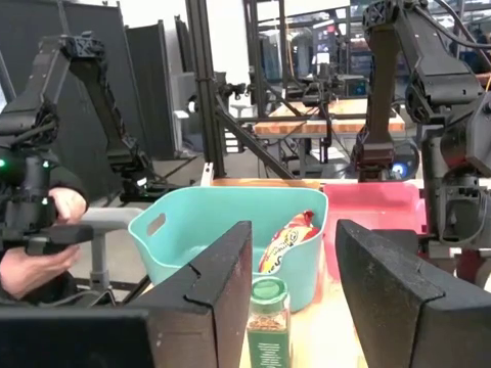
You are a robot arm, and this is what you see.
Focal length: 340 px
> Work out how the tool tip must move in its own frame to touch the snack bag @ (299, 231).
Right 3.1 centimeters / down 17.2 centimeters / forward 31.5 centimeters
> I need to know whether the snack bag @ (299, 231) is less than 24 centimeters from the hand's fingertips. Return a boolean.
False
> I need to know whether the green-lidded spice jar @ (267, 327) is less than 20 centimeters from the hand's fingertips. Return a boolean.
False
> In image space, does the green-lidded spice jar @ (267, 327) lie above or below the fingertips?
Below
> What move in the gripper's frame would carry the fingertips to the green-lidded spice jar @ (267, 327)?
Left 1.2 centimeters / down 19.1 centimeters / forward 15.8 centimeters
